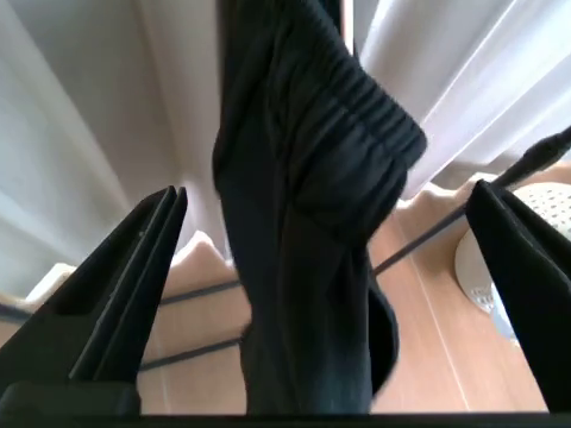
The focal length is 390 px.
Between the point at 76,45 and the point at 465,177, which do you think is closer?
the point at 76,45

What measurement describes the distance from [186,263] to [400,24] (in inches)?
36.91

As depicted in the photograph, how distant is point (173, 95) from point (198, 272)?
741 mm

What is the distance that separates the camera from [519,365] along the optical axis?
1.199 m

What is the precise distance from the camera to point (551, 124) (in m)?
1.071

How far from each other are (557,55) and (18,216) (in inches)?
45.22

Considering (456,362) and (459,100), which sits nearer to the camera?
(459,100)

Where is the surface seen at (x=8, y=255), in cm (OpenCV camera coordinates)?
(-68.0, 10.1, 97.0)

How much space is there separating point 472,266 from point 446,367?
1.060 ft

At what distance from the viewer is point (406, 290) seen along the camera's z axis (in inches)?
50.23

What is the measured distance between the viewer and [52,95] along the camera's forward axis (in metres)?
0.534

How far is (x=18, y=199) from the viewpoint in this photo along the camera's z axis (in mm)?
751

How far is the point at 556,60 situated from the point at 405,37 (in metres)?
0.391

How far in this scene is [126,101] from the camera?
0.586m

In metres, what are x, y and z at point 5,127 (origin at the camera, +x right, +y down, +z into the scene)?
(-0.404, -0.124, 0.569)

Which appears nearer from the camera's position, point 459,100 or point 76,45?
point 76,45

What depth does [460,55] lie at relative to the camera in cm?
66.7

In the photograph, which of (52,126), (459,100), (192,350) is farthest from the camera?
(192,350)

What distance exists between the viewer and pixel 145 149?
72.3cm

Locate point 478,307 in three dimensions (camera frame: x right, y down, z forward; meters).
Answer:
(0.647, 0.313, 1.273)

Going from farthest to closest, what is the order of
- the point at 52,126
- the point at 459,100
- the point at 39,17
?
the point at 459,100 → the point at 52,126 → the point at 39,17

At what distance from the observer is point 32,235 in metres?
0.915

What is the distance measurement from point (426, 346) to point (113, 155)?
3.407 ft
